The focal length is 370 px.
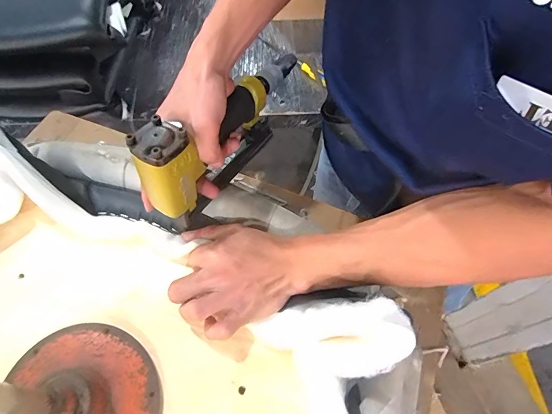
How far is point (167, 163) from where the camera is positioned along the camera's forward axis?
0.990 feet

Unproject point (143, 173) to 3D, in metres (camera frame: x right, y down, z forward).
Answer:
(-0.124, -0.031, 0.331)

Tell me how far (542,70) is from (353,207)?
14.93 inches

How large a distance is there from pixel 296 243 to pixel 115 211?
22.6 cm

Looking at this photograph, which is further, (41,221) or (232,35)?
(41,221)

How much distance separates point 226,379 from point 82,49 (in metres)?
0.755

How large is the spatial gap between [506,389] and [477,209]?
1.176 metres

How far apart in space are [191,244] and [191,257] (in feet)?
0.047

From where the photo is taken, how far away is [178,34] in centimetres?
113.1

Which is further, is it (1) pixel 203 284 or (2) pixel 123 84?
(2) pixel 123 84

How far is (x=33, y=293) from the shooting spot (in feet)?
1.249

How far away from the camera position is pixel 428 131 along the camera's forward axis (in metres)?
0.271

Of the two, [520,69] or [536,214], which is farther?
[536,214]

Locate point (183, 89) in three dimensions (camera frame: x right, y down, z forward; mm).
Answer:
(-88, -111, 332)

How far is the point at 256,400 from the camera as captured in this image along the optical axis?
0.350m

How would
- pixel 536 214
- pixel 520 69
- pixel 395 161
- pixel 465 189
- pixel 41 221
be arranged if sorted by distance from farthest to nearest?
1. pixel 41 221
2. pixel 395 161
3. pixel 465 189
4. pixel 536 214
5. pixel 520 69

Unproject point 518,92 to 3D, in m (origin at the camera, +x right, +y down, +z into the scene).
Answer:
(0.119, -0.058, 0.194)

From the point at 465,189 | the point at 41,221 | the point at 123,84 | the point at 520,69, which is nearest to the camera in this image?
the point at 520,69

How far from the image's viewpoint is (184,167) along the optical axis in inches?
12.79

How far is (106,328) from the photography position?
0.358 metres

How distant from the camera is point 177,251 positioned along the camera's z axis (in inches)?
15.58

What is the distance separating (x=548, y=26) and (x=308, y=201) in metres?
0.364

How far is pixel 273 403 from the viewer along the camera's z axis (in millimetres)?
343
